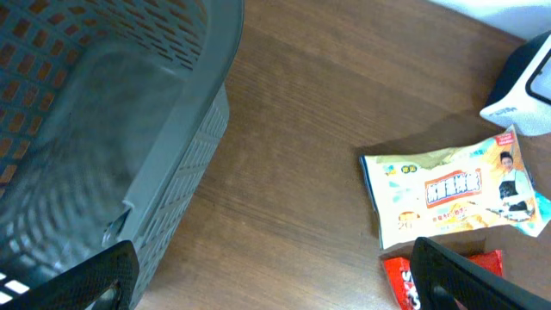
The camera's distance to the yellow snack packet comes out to 15.1 inches.
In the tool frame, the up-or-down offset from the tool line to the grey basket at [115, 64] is 0.6 inches up.
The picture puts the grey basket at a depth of 15.9 inches.
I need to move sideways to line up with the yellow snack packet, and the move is 9.7 inches right.
